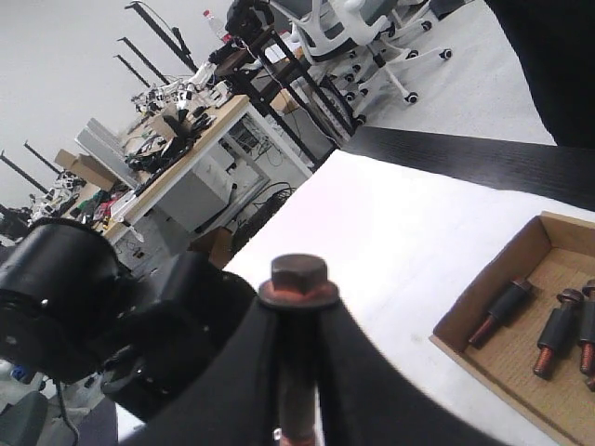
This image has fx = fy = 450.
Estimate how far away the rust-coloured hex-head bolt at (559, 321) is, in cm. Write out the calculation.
True size ≈ 7.3 cm
Edges: (537, 376), (573, 290)
Size in pixels = sqrt((573 - 537)^2 + (376 - 290)^2) = 93 px
Depth = focal length * true size / size in pixels = 450 * 7.3 / 93 = 35.3 cm
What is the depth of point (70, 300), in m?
0.254
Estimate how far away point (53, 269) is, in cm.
25.6
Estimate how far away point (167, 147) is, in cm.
195.0
